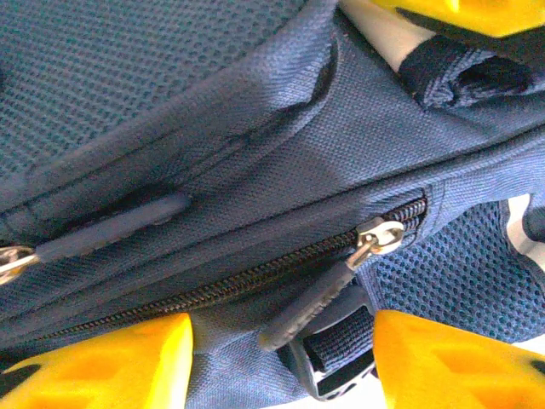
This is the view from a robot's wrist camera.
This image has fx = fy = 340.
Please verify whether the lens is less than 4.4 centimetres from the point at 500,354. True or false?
False
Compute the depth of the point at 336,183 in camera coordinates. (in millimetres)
About 76 millimetres.
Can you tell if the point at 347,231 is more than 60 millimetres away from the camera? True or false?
True
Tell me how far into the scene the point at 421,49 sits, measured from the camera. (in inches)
2.9 inches from the camera.
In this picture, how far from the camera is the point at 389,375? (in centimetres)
Roughly 8.0 centimetres.
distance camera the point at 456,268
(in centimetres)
Its depth is about 12.6 centimetres.
